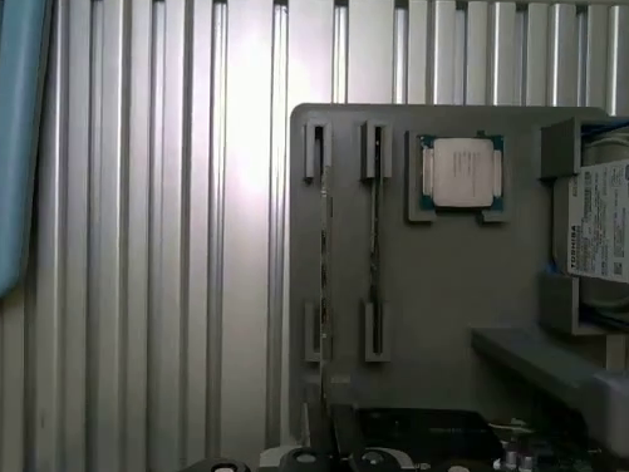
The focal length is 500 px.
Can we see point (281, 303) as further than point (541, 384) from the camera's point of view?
Yes

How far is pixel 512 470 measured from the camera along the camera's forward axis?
26.0cm

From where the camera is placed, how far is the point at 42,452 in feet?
1.03

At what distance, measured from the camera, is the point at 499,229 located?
326mm

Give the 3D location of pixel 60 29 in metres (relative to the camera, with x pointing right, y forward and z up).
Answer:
(-0.165, 0.309, 0.134)

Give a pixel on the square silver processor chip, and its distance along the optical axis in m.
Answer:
[460, 171], 0.309 m

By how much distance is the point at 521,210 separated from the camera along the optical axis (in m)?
0.33

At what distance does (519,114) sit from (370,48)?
0.11 m

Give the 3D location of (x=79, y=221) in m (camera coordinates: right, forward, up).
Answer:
(-0.153, 0.313, 0.009)

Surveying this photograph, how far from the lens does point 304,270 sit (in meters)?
0.32

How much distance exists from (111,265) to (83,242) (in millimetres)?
23

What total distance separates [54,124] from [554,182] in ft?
1.07

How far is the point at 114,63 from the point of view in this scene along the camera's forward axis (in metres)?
0.31

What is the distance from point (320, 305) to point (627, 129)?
19.0 cm

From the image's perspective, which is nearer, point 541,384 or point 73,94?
point 541,384

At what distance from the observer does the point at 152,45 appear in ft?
1.04

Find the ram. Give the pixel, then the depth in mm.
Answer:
[324,290], 307 mm

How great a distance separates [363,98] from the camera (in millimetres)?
325
